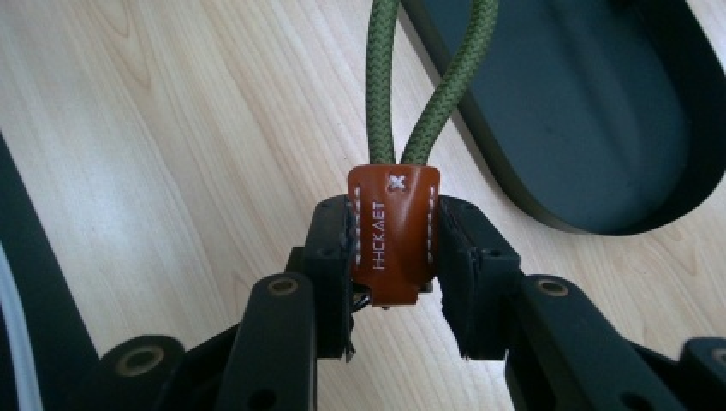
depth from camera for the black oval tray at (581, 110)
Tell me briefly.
261 millimetres or so.

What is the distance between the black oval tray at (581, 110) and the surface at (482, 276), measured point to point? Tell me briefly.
About 242 millimetres apart.

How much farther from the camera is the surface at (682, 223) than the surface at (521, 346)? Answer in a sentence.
I'd say 189 millimetres.

